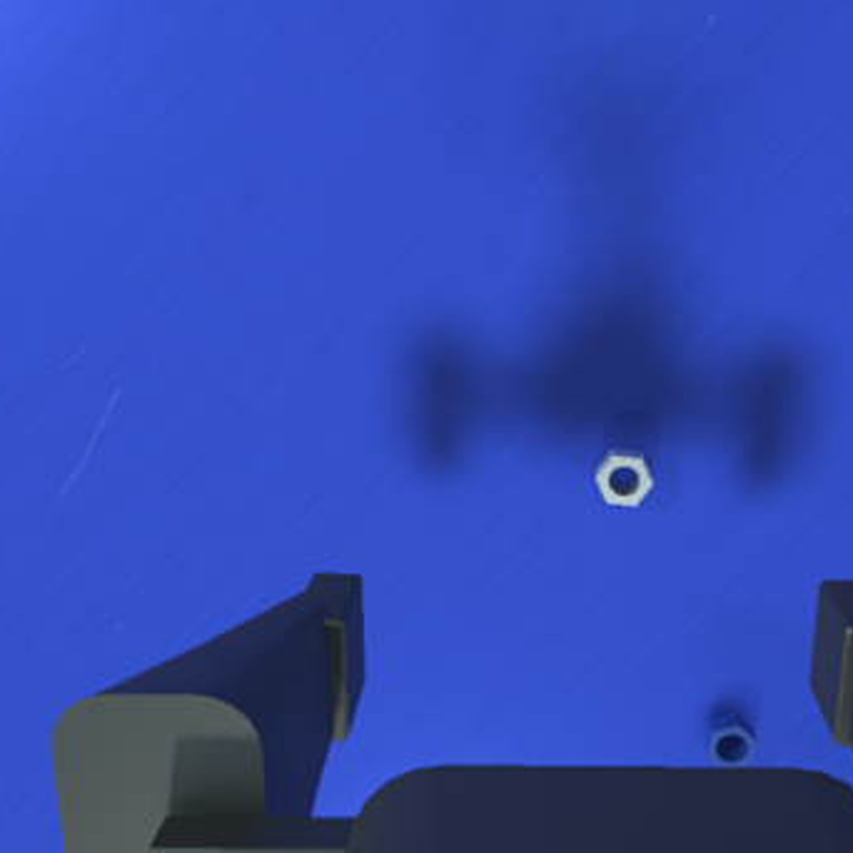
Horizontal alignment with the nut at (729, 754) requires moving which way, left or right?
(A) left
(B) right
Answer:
(B) right
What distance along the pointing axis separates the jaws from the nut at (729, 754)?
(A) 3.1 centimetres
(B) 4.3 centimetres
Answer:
(B) 4.3 centimetres
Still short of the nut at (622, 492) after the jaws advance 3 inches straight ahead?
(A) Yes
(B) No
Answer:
(B) No
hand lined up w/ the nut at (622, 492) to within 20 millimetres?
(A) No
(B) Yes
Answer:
(B) Yes
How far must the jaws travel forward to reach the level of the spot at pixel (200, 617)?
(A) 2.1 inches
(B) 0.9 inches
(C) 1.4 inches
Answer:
(A) 2.1 inches
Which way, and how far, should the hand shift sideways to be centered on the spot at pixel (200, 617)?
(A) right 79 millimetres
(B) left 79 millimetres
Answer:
(B) left 79 millimetres
